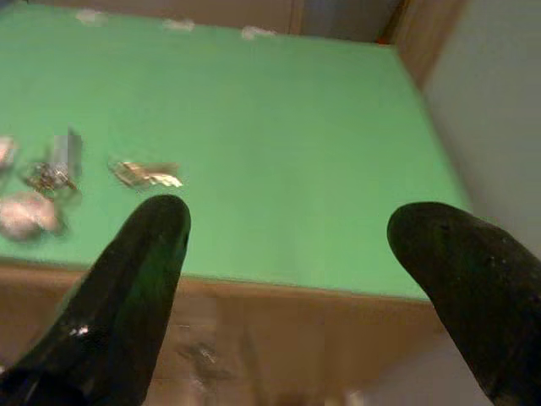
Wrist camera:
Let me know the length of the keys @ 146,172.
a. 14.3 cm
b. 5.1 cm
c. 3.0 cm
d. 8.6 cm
b.
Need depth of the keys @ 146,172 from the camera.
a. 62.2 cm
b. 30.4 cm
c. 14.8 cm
b.
